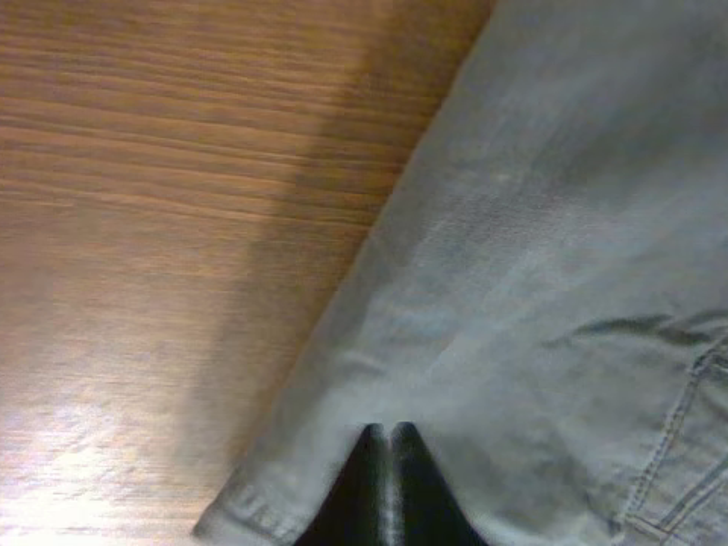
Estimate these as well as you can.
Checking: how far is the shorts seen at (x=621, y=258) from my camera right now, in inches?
approximately 7.6 inches

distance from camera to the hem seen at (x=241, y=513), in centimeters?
approximately 23.2 centimeters

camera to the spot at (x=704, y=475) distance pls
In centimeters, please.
approximately 21.9 centimeters

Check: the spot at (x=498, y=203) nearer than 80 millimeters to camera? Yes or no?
no

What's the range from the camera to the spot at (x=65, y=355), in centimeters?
approximately 21.8 centimeters

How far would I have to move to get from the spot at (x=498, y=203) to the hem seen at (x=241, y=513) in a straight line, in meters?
approximately 0.182 meters

